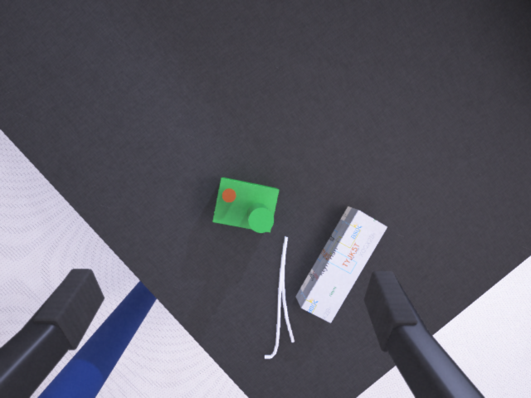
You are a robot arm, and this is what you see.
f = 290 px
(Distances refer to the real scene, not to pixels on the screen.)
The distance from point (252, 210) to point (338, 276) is 19.7 cm.
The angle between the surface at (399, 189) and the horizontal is 0°.
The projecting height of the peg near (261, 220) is 5.9 cm.
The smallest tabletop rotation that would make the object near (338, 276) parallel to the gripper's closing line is 61°.
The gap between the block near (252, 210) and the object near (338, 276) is 10.9 cm.
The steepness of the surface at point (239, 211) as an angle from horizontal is 0°.
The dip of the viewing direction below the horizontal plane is 82°.
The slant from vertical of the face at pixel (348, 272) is 90°.
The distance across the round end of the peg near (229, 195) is 2.0 cm.
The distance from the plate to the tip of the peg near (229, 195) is 1.4 cm.
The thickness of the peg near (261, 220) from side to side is 3.5 cm.
